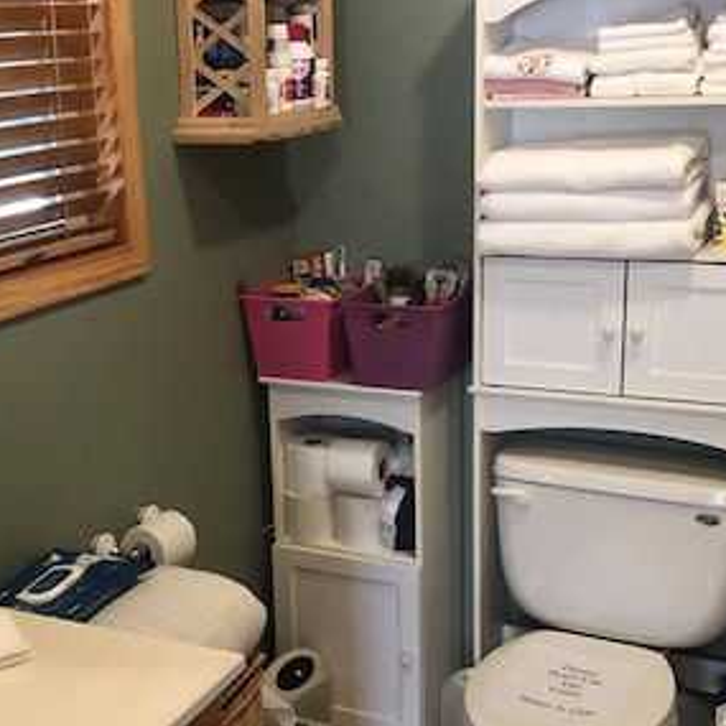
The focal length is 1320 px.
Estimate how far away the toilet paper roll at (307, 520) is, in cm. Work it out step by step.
Endpoints: (307, 494), (307, 546)
Actual size ≈ 10.7 cm
Size in pixels = 546 − 494 = 52 px
Distance from the camera = focal length × actual size ÷ size in pixels = 1320 × 10.7 ÷ 52 = 271.6 cm
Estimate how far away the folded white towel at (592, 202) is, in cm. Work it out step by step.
Endpoints: (479, 213), (705, 196)
Actual size ≈ 38.2 cm
Size in pixels = √((705 − 479)² + (213 − 196)²) = 227 px
Distance from the camera = focal length × actual size ÷ size in pixels = 1320 × 38.2 ÷ 227 = 222.1 cm
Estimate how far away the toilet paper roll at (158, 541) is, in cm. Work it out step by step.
Endpoints: (120, 540), (197, 540)
Actual size ≈ 13.1 cm
Size in pixels = 197 − 120 = 77 px
Distance from the camera = focal length × actual size ÷ size in pixels = 1320 × 13.1 ÷ 77 = 224.6 cm
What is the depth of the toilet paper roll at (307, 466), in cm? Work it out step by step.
Endpoints: (307, 438), (307, 496)
Actual size ≈ 11.8 cm
Size in pixels = 496 − 438 = 58 px
Distance from the camera = focal length × actual size ÷ size in pixels = 1320 × 11.8 ÷ 58 = 268.6 cm
